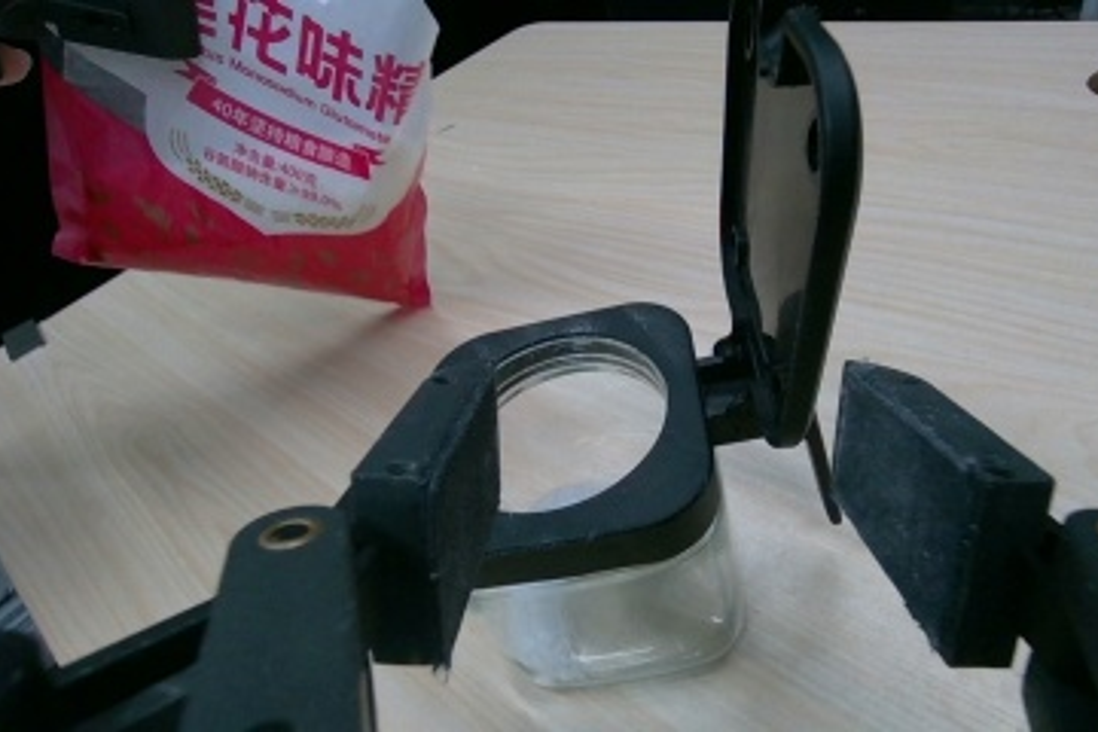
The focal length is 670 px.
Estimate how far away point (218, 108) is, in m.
0.238
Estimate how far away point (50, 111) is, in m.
0.245
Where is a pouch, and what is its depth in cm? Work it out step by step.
Pixel: (254, 138)
Opposite edges: (47, 141), (425, 154)
Size in the image = sqrt((425 - 47)^2 + (154 - 141)^2) = 378 px
Actual size: about 14.0 cm
Depth = focal length * actual size / size in the image = 670 * 14.0 / 378 = 24.8 cm
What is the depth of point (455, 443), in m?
0.079
